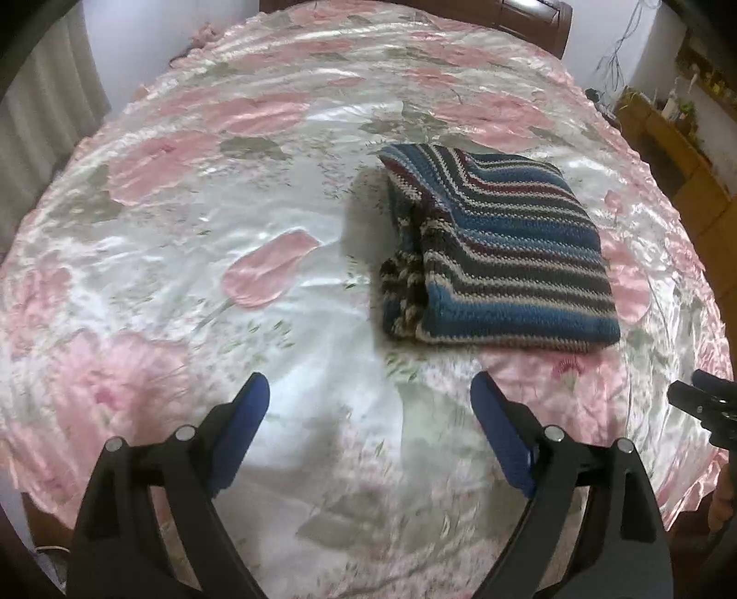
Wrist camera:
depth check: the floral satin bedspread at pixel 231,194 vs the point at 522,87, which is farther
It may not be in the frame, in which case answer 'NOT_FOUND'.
The point at 522,87.
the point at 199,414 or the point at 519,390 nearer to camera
The point at 199,414.
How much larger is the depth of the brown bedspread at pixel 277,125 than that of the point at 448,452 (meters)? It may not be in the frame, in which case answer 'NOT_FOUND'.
NOT_FOUND
